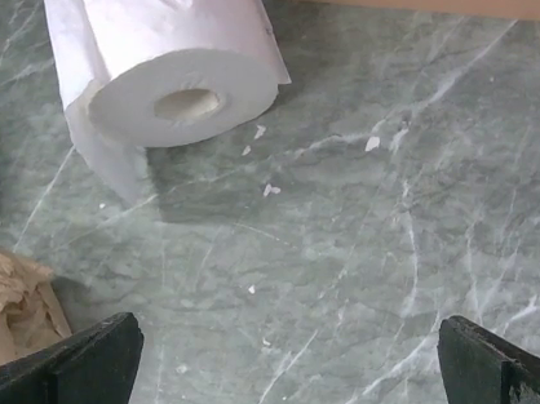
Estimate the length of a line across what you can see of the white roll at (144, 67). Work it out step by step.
Physical size ≈ 11.8 cm
Opposite edges: (60, 83), (276, 44)
Size in pixels = √((276 − 60)² + (83 − 44)²) = 219 px
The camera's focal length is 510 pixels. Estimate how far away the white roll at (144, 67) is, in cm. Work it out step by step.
Distance = focal length × physical size ÷ size in pixels = 510 × 11.8 ÷ 219 = 27.5 cm
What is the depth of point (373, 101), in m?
0.327
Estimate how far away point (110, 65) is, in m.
0.252
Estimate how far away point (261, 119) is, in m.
0.347
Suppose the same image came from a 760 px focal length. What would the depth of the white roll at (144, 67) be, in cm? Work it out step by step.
Distance = focal length × physical size ÷ size in pixels = 760 × 11.8 ÷ 219 = 40.9 cm
